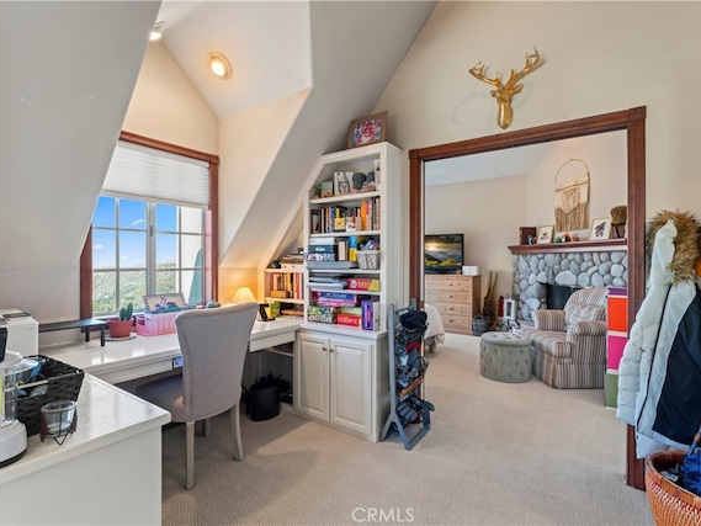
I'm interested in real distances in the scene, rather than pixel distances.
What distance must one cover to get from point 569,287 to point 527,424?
3269 millimetres

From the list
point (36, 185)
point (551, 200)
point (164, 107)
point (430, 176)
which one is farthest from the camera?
point (430, 176)

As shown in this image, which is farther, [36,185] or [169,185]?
[169,185]

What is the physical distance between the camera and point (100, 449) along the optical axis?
39.8 inches

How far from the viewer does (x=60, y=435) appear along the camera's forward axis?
99 cm

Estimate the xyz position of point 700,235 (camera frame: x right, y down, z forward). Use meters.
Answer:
(1.77, -0.14, 1.87)

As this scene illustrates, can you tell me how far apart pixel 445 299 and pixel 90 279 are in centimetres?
543

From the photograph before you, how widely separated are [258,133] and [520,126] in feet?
6.05

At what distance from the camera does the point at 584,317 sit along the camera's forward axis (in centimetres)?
406

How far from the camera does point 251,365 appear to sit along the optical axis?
11.1 feet

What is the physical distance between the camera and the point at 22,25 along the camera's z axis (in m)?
1.29

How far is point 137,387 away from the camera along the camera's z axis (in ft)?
8.01

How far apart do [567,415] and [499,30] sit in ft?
9.87

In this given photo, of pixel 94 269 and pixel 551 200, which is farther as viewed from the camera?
pixel 551 200

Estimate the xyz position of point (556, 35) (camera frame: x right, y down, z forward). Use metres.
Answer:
(1.26, -1.40, 2.26)

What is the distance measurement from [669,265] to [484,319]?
4.52 meters

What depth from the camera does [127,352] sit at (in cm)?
207

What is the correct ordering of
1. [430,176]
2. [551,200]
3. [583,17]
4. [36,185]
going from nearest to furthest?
[36,185]
[583,17]
[551,200]
[430,176]

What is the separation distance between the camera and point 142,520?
1.09 metres

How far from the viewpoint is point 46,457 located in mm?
910

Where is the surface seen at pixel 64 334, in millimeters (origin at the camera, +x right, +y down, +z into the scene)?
(-1789, 447, 2267)

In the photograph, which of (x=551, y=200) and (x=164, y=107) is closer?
(x=164, y=107)

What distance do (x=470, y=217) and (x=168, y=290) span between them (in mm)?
5611
